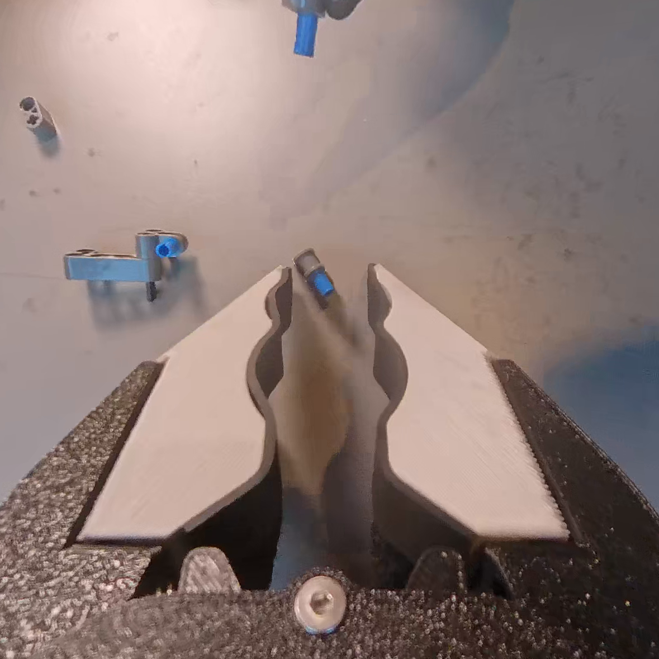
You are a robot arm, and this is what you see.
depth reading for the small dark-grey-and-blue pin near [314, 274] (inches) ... 5.9
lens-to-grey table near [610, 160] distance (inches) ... 6.1
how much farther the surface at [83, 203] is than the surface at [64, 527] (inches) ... 4.2
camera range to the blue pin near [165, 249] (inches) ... 5.9
